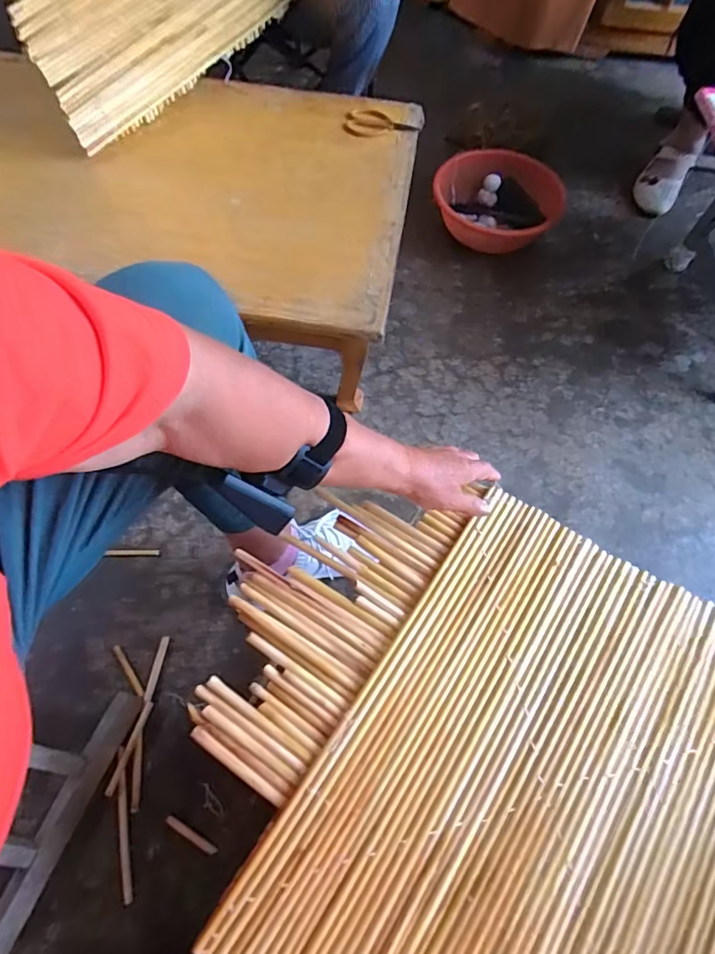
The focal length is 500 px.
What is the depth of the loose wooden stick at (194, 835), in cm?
60.4
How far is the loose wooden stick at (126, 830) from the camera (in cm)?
60.7
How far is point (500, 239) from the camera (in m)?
1.032
